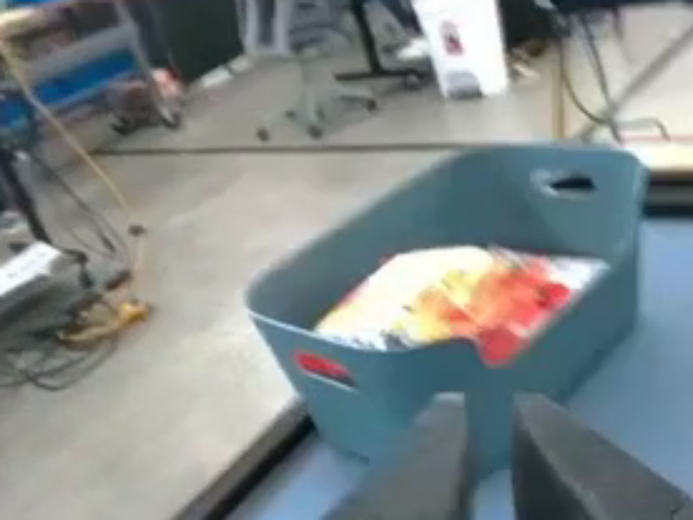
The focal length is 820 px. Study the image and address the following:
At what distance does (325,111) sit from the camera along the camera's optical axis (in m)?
4.643

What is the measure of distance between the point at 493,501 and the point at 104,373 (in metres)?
2.401

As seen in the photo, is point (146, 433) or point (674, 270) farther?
point (146, 433)

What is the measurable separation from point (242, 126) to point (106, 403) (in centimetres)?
270.2

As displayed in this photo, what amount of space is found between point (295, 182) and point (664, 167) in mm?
3084

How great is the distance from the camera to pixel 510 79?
161.65 inches

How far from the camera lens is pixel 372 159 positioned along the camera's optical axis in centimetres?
377.2

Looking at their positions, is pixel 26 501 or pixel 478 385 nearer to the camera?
pixel 478 385

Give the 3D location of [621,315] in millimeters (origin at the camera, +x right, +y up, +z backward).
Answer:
(197, -39, -567)

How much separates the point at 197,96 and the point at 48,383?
3.538m

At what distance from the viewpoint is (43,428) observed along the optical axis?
2498 millimetres

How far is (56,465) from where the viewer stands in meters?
2.286

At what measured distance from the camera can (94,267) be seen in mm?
3481

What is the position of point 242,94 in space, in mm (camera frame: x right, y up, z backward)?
(-687, 1114, -5607)

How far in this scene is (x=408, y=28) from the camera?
472.3 cm

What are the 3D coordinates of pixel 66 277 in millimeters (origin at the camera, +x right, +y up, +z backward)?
(-1121, -74, -3389)

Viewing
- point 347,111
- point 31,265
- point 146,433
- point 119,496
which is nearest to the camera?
point 119,496

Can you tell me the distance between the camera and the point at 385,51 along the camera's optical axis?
15.809 ft

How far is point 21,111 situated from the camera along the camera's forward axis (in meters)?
3.485

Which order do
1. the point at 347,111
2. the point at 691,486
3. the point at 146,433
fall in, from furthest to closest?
the point at 347,111, the point at 146,433, the point at 691,486

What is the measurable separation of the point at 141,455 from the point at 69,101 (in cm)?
320.0

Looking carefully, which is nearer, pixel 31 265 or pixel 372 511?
pixel 372 511

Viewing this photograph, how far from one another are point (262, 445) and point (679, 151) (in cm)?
52.4
